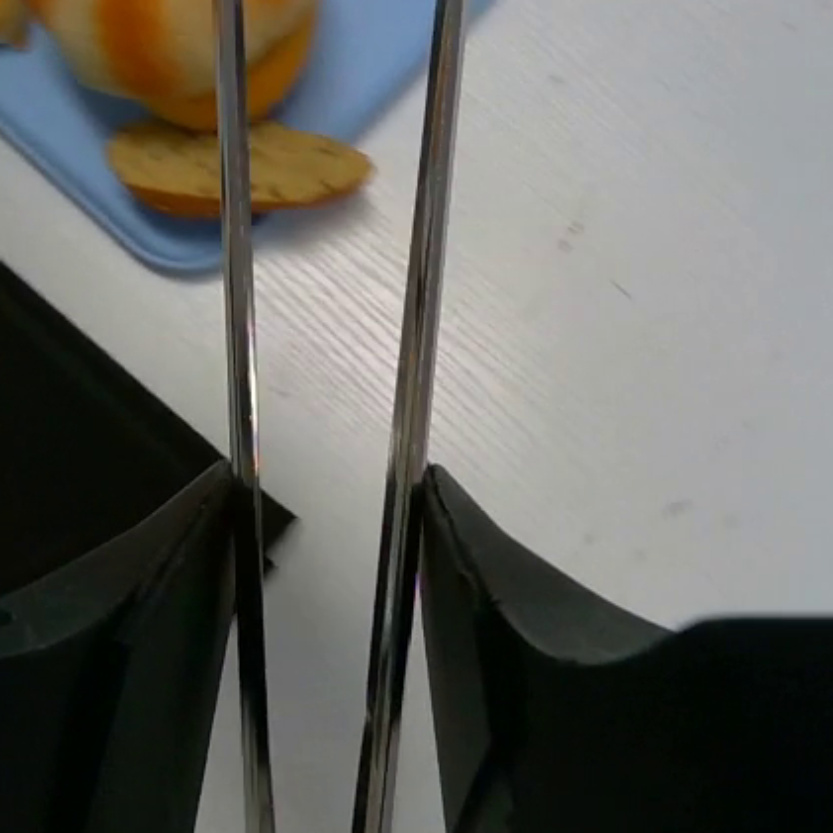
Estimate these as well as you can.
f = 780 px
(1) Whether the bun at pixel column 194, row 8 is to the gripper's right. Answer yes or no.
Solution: no
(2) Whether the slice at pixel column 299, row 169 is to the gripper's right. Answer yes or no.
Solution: no
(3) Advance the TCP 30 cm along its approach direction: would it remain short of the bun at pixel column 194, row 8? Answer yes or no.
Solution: no
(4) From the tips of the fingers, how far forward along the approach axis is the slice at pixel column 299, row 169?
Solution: It's 17.2 cm.
